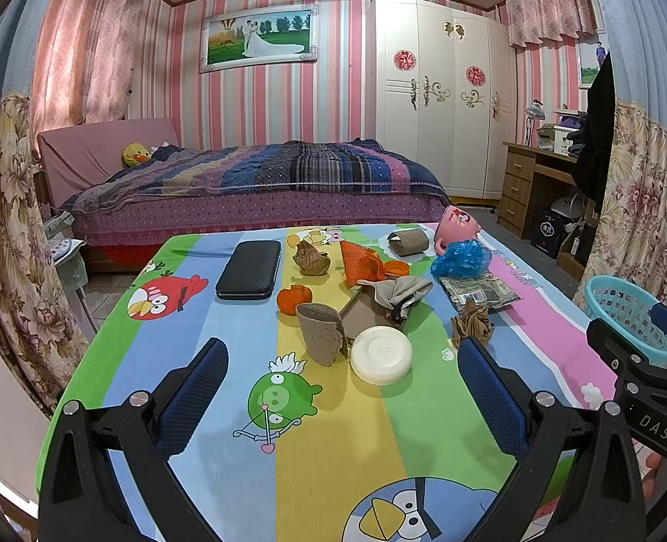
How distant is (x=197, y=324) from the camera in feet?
1.039

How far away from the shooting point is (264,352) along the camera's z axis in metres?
0.284

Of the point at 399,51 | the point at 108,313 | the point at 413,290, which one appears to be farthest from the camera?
the point at 399,51

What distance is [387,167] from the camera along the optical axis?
1.198 m

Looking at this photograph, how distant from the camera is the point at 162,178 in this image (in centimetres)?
119.8

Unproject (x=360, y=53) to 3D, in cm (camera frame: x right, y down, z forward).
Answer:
(28.2, -236.7, 239.2)

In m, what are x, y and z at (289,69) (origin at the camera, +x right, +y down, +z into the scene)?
(-0.489, -2.158, 2.449)

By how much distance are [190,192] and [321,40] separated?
248.0 centimetres

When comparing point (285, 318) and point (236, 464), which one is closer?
point (236, 464)

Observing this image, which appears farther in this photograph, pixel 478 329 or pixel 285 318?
pixel 285 318

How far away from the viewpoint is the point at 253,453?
183 mm

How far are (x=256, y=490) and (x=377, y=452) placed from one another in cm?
9.8

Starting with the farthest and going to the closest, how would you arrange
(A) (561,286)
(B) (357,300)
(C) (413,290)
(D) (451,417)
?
(A) (561,286), (B) (357,300), (C) (413,290), (D) (451,417)

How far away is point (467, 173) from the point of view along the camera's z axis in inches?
98.38

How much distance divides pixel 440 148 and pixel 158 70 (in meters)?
3.206

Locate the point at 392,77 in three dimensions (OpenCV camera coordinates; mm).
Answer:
(523, -1732, 2058)

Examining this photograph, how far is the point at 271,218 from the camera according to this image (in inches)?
47.44

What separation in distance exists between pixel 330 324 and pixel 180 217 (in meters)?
1.209

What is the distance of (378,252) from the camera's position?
48.8 cm

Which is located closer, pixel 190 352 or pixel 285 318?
pixel 190 352

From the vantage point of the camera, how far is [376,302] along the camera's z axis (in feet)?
1.175

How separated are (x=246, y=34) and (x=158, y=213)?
8.297ft

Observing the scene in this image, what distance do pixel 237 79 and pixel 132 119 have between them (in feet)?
4.035
